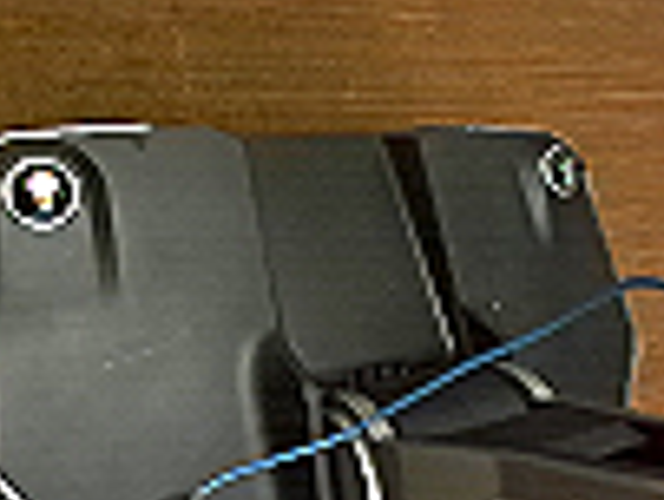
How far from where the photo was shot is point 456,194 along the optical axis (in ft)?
2.047

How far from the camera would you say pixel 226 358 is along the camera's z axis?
464 mm

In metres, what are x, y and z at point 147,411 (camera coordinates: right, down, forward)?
(-0.137, 0.120, 0.431)

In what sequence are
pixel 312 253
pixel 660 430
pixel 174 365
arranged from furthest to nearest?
pixel 312 253, pixel 174 365, pixel 660 430

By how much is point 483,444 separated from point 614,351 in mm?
376

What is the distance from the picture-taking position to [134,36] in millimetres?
799

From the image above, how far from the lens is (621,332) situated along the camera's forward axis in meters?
0.691

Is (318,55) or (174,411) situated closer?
(174,411)

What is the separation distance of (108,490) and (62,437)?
50 mm

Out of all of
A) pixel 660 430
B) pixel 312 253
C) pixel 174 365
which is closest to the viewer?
pixel 660 430

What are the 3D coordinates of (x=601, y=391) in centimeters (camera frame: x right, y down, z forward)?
(28.2, 14.9, 65.1)

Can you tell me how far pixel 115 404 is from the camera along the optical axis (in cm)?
42.4

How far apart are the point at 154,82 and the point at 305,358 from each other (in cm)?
41.7

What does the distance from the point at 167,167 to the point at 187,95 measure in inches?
9.69

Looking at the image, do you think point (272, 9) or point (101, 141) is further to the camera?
point (272, 9)

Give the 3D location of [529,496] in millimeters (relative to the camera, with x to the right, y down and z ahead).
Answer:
(108, 136, 335)

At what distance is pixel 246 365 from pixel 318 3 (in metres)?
0.599

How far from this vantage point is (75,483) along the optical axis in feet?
1.311

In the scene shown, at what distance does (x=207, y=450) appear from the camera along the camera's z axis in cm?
43.8

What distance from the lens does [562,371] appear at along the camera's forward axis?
2.068 feet

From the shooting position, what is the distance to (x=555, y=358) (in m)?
0.631

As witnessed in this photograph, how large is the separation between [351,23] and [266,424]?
2.025 feet

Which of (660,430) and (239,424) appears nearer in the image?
(660,430)
